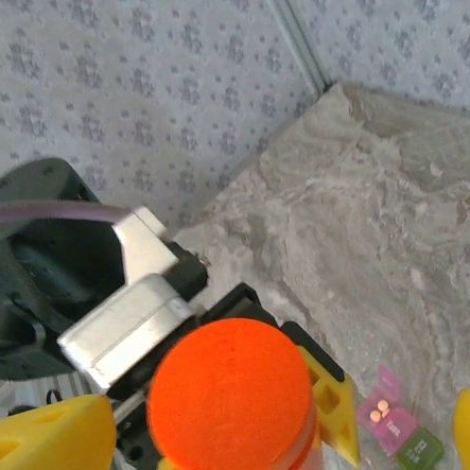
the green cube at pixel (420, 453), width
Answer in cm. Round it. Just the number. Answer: 4
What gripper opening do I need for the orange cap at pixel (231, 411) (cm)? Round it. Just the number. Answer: 5
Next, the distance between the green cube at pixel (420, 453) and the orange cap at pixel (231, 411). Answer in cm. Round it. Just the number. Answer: 33
